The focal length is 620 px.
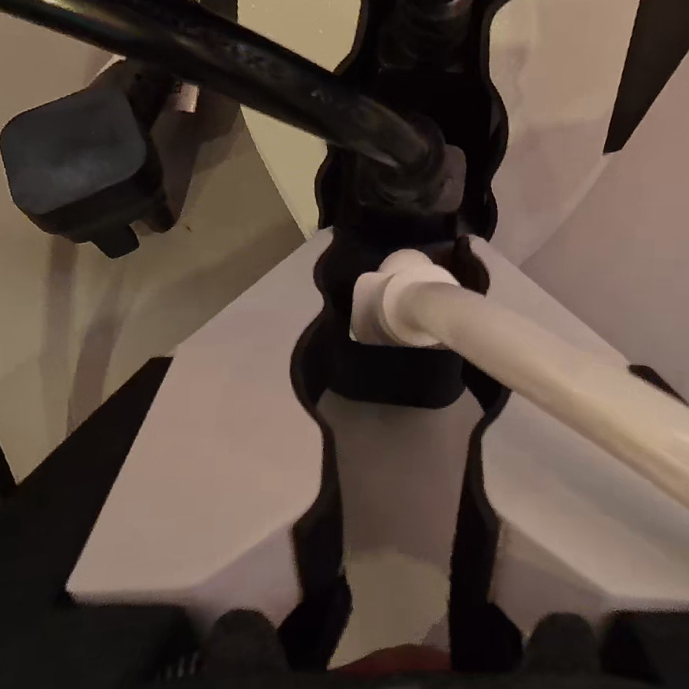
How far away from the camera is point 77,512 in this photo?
76mm

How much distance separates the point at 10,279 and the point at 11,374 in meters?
0.030

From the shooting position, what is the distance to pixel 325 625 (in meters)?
0.185

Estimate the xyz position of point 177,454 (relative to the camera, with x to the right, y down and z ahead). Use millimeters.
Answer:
(-21, 13, 82)

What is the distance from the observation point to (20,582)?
2.72 inches

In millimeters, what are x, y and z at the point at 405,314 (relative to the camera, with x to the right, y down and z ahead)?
(10, -5, 100)

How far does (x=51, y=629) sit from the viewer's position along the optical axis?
2.55 inches

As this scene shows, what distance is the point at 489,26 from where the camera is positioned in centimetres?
11.3

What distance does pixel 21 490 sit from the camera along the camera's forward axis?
0.258ft

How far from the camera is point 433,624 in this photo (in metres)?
0.181

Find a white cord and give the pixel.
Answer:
[393, 308]

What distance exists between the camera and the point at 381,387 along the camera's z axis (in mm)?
153
